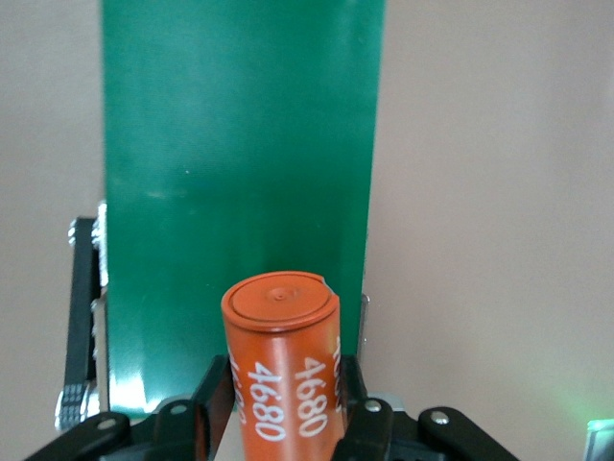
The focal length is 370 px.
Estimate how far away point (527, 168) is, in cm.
33.5
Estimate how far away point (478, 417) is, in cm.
36.7
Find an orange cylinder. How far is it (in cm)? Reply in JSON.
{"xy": [280, 314], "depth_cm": 13.1}
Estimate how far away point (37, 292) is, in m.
0.260
